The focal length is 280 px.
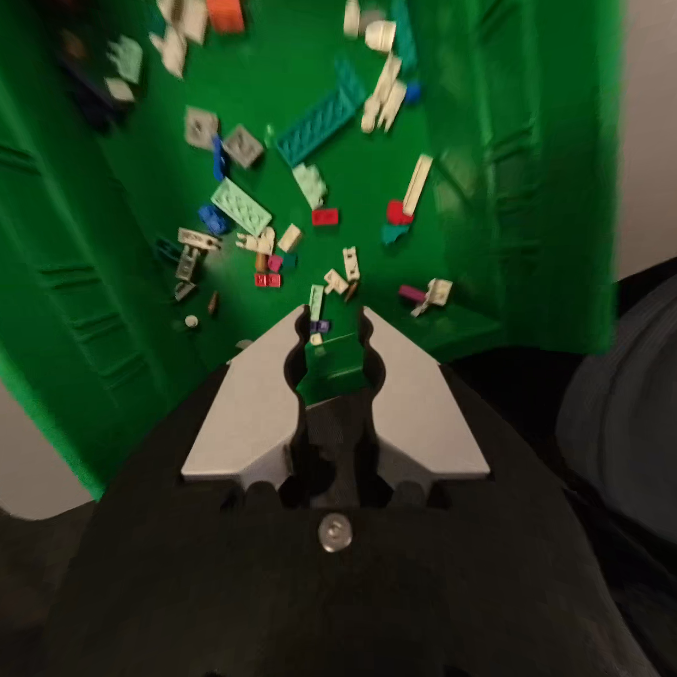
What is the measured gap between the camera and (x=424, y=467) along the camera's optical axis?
0.212ft

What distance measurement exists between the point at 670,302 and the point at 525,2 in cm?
30.9

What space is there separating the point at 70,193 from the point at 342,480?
0.93 metres

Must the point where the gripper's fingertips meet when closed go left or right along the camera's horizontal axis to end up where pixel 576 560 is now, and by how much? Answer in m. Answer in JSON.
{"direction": "right", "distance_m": 0.042}

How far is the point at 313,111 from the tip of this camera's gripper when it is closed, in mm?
114

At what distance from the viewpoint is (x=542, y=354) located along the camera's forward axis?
1.112 feet

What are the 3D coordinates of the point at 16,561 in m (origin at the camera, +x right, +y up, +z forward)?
(-1.258, -0.871, 1.108)

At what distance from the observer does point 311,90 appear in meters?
0.16

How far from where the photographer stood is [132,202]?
0.17m

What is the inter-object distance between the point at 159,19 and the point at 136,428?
201 mm

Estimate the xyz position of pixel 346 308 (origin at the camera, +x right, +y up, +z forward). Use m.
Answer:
(0.006, 0.021, 0.200)

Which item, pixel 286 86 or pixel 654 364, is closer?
pixel 286 86

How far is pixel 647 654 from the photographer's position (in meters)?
0.33

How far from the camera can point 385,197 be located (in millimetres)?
181

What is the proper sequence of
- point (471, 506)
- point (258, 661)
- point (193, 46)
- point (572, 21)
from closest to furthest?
point (258, 661)
point (471, 506)
point (572, 21)
point (193, 46)

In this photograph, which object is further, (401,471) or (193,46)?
(193,46)

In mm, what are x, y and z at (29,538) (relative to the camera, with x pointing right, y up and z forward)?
(-1188, -768, 1091)

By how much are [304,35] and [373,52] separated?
3.8 cm

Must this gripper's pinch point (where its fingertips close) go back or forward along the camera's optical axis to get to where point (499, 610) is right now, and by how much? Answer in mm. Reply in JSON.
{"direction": "back", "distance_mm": 110}

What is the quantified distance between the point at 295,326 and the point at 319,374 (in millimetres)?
58

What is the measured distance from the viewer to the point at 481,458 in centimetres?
6.7

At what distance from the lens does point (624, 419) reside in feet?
0.89

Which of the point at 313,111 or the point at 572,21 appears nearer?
the point at 572,21

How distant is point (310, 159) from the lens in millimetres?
170

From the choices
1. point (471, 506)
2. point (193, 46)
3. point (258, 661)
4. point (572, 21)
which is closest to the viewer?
point (258, 661)

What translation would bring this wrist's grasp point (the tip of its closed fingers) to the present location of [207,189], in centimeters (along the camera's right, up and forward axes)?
(-7.9, 7.4, 1.7)

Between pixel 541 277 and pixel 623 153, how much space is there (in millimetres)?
151
